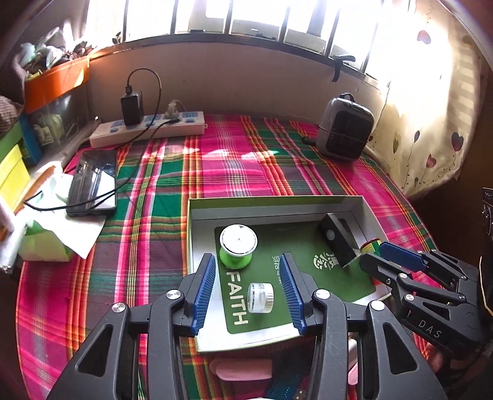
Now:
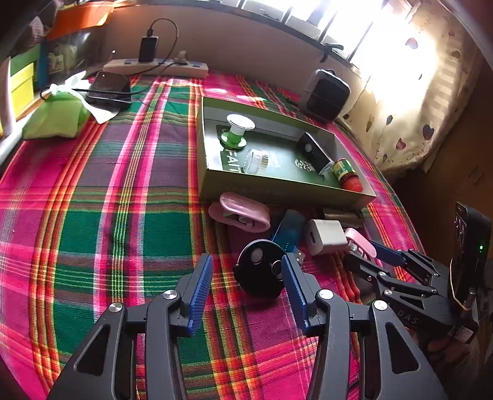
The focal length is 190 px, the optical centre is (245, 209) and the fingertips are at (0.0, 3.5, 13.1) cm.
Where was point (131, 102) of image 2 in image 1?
[116, 204]
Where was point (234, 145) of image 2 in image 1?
[236, 265]
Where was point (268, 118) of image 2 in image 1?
[278, 204]
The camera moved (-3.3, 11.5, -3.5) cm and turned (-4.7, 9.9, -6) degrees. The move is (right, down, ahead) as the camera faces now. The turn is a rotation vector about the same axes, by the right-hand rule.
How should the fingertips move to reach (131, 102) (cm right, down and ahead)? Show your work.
Same point in image 1: (116, 204)
Lens distortion: too large to triangulate
Depth by eye ≈ 20.3 cm
Right of the camera ≈ -16.4 cm
Down from the camera ≈ -15.3 cm
From the fingertips = (right, down, depth) − fingertips = (-16.4, -15.3, 20.3) − (0.0, 3.5, 13.1) = (-16.4, -18.8, 7.2) cm
Would the fingertips close on that exact spot? no
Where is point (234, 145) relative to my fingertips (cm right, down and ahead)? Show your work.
Same point in image 1: (236, 265)
Lens distortion: small
Without the rotation = (236, 265) rotated by (4.7, -9.9, 6) degrees = (198, 247)
Parallax in y = 247 − 145 = 102 px
Pixels from centre = 247 − 209 = 38 px
Depth = (focal length × move down − pixels from centre × move ahead) / parallax = (190 × 11.5 − 38 × (-3.5)) / 102 = (2185 − (-133)) / 102 = 2318 / 102 = 22.7 cm
Right of the camera ≈ -1.4 cm
Down from the camera ≈ -8.0 cm
From the fingertips = (right, down, depth) − fingertips = (-1.4, -8.0, 22.7) − (0.0, 3.5, 13.1) = (-1.4, -11.5, 9.6) cm
Would the fingertips close on that exact spot? no
